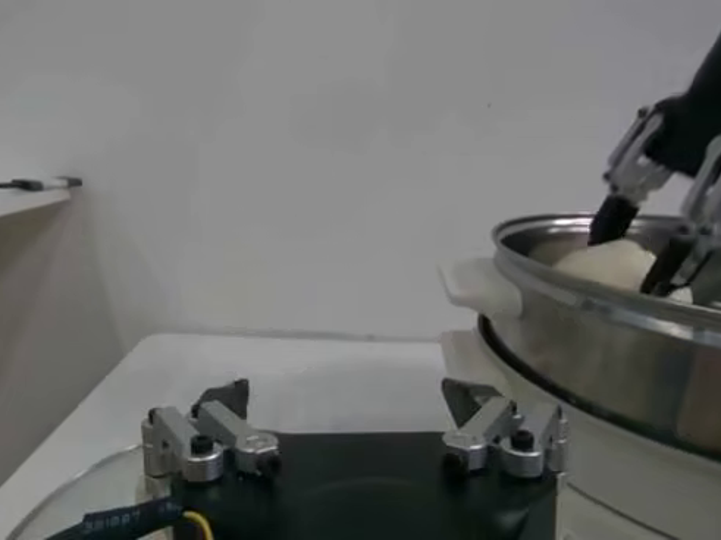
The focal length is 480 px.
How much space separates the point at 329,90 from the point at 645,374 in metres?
0.489

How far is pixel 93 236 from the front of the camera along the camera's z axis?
66.4cm

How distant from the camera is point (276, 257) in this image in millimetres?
675

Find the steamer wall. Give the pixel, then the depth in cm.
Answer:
(626, 345), 25.2 cm

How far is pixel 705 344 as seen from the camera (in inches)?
9.05

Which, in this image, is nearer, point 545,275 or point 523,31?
point 545,275

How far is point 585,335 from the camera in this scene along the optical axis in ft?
0.881

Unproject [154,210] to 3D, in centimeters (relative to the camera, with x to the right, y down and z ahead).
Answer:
(-28.9, -8.3, 65.4)

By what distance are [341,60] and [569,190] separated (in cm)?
33.4

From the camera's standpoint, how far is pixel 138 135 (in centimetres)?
62.4

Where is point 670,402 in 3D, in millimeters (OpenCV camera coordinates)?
(149, 64, 244)

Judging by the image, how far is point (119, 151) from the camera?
630 millimetres

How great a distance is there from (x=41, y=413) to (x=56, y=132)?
1.498ft

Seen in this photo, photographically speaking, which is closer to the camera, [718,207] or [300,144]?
[718,207]

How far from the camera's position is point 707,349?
230mm

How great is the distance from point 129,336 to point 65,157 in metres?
0.274

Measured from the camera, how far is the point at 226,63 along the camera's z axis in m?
0.599

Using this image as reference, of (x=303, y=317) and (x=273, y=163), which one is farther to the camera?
(x=303, y=317)
